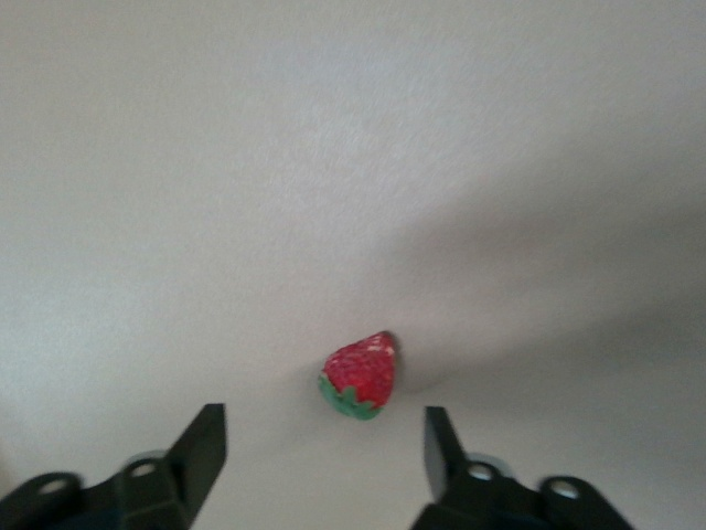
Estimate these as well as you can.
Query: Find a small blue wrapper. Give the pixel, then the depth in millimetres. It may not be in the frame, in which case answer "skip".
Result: skip
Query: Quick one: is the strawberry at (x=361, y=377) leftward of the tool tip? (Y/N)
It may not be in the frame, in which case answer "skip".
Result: N
